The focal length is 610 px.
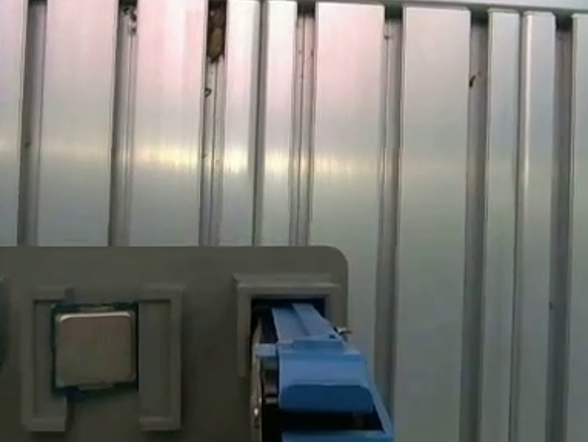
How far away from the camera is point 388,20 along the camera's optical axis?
285 millimetres

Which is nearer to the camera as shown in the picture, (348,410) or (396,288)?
(348,410)

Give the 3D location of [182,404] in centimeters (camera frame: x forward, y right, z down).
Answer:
(25.8, -4.8, 7.8)

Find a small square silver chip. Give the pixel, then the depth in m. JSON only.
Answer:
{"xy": [94, 347], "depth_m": 0.249}

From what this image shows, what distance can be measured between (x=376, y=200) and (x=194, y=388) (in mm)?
114

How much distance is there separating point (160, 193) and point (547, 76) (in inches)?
7.28

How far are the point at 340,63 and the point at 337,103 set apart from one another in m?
0.018

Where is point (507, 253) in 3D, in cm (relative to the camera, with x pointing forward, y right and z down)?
(28.1, 9.7, 1.5)

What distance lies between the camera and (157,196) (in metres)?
0.270

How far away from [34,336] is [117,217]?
6.1 cm

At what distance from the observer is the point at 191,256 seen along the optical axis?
261 mm

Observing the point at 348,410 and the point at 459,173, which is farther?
the point at 459,173

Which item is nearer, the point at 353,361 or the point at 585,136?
the point at 353,361

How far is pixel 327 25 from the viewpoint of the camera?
10.96 inches

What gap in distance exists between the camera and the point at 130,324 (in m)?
0.253

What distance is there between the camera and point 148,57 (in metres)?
0.272

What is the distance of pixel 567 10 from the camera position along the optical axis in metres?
0.286

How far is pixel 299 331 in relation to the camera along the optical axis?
16.1 centimetres
